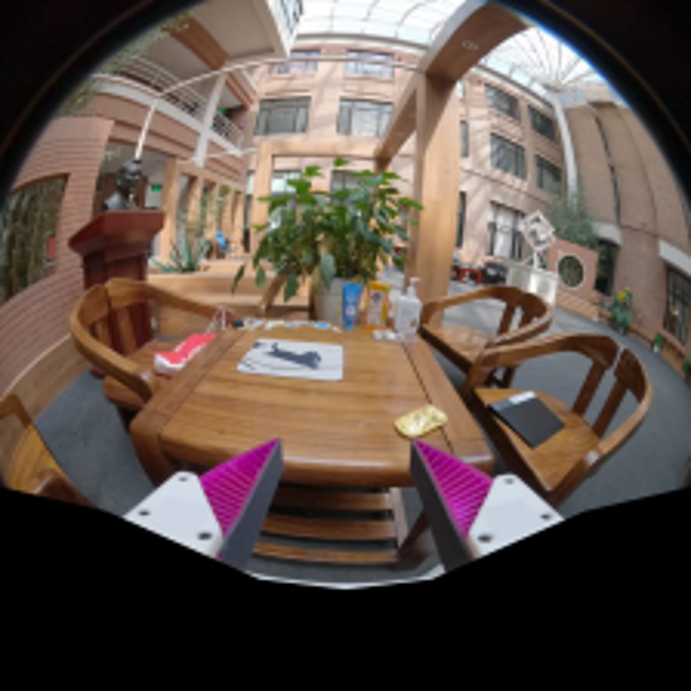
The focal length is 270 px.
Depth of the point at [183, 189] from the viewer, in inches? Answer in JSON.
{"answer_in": 187.0}
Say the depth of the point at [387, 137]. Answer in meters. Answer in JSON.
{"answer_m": 2.988}
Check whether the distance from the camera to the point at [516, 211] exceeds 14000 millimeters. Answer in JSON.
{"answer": false}
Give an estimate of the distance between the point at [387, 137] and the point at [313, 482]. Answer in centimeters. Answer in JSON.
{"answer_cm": 417.7}
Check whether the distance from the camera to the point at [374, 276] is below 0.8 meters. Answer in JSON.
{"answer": false}
